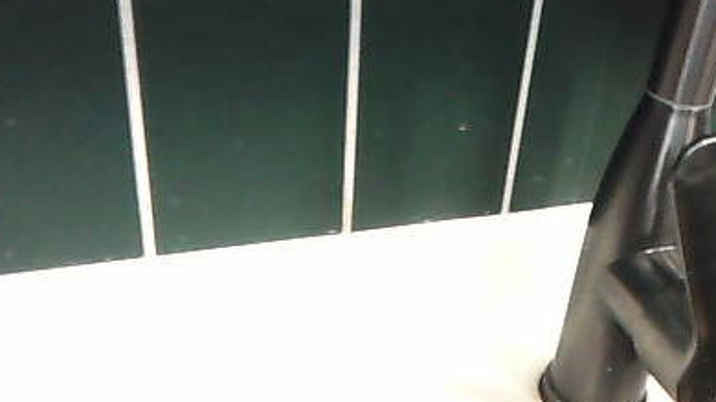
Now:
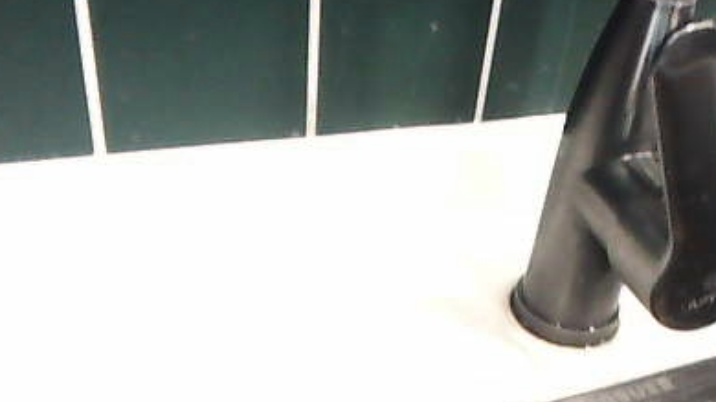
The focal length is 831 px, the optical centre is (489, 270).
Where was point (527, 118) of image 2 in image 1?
[553, 208]
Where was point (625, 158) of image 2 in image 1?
[648, 252]
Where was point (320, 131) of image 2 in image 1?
[355, 227]
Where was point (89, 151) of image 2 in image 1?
[140, 253]
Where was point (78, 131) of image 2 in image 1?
[130, 235]
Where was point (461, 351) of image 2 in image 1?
out of view
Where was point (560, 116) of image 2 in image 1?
[585, 206]
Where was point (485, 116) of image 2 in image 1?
[512, 208]
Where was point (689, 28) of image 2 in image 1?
[704, 142]
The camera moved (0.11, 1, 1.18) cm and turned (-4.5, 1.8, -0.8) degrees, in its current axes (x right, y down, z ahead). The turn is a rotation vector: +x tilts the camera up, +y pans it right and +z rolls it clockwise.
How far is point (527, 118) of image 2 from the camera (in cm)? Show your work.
In image 1: (553, 208)
Lens distortion: small
Without the rotation = (553, 208) rotated by (4.5, -1.8, 0.8) degrees = (529, 143)
Parallax in y = 143 - 118 = 25 px
Pixels from centre = 143 - 270 = -127 px
Depth = (focal length · move down - pixels from centre · move ahead) / parallax = (831 · 1 - (-127) · 1.18) / 25 = (831 - (-149.86)) / 25 = 980.86 / 25 = 39.2 cm
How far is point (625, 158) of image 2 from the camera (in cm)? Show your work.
In image 1: (648, 252)
Lens distortion: small
Without the rotation = (648, 252) rotated by (4.5, -1.8, 0.8) degrees = (622, 189)
Parallax in y = 189 - 158 = 31 px
Pixels from centre = 189 - 270 = -81 px
Depth = (focal length · move down - pixels from centre · move ahead) / parallax = (831 · 1 - (-81) · 1.18) / 31 = (831 - (-95.58)) / 31 = 926.58 / 31 = 29.9 cm
